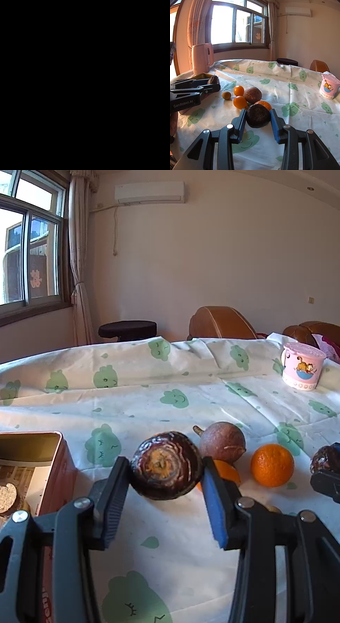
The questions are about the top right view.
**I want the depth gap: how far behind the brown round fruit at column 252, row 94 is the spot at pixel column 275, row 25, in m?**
Around 1.67 m deeper.

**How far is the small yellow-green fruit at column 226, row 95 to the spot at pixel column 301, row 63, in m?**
My estimate is 2.46 m.

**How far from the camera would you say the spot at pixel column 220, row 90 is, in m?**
Maybe 0.28 m.

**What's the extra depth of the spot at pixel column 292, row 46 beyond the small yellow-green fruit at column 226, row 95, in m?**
Roughly 1.82 m.

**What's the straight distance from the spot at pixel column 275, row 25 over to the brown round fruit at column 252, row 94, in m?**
About 2.55 m, straight-line.

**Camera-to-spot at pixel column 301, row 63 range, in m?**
2.07 m, roughly.

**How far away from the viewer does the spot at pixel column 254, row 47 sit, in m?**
The spot at pixel column 254, row 47 sits about 1.81 m away.

